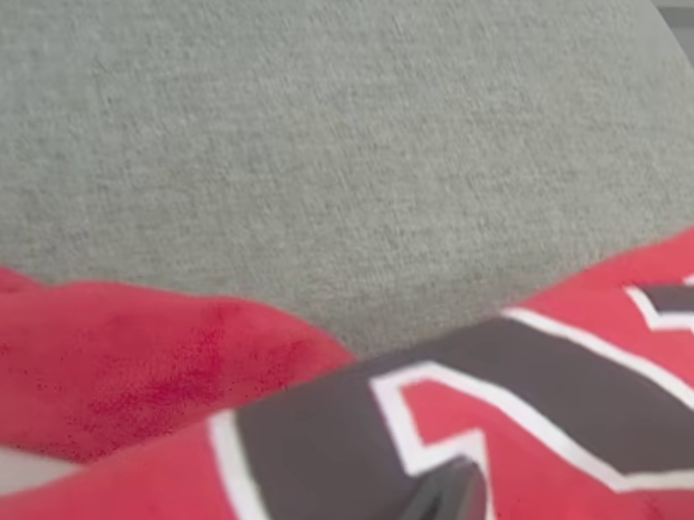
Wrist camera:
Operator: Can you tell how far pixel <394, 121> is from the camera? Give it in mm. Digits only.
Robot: 272
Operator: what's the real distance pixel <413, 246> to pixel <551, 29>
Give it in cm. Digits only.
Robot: 11.7
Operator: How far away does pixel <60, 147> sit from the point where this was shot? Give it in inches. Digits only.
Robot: 9.8
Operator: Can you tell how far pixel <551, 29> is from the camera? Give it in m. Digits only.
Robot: 0.309
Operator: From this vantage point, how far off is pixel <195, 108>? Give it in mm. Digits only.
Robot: 263
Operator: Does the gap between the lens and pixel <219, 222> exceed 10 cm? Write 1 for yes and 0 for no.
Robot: 1
